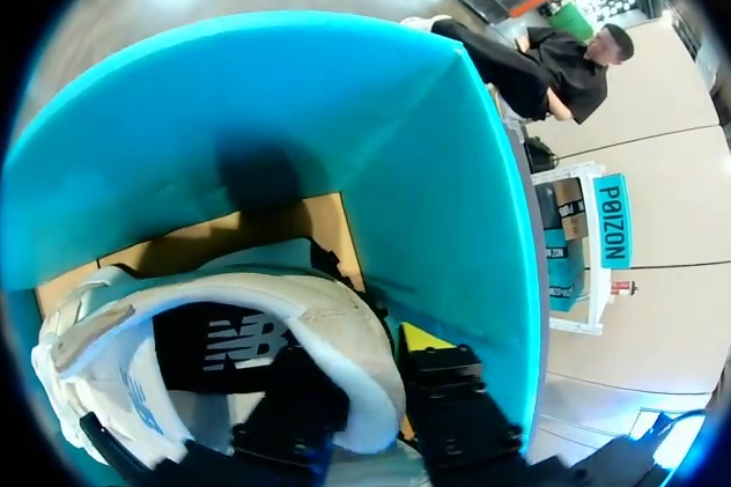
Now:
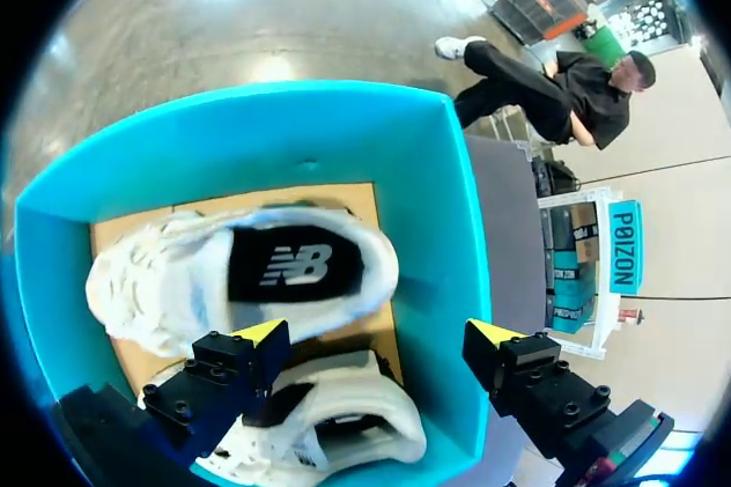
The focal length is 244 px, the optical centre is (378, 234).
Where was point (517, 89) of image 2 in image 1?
[490, 67]
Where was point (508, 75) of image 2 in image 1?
[480, 53]
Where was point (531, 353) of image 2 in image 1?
on the gripper
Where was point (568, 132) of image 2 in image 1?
[545, 108]
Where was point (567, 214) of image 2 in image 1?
[550, 192]
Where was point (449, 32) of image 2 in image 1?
[412, 14]
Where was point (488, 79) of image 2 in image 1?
hidden
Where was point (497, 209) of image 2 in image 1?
hidden
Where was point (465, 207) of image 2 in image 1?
[516, 247]
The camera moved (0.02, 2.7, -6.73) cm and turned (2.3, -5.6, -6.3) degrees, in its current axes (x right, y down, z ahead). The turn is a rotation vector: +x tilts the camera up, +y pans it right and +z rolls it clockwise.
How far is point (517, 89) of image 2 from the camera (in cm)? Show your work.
Match in image 1: (490, 67)
Lens distortion: too large to triangulate
Depth by eye ≈ 74.1 cm
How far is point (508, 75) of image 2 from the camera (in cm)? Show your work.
Match in image 1: (480, 53)
Lens distortion: too large to triangulate
Depth by eye ≈ 72.0 cm
